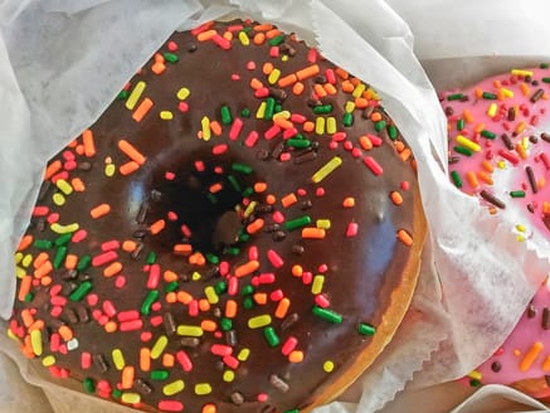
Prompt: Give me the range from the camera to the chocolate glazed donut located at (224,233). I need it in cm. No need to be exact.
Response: I'd say 33 centimeters.

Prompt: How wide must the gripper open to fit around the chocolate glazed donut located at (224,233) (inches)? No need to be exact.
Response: About 4 inches.

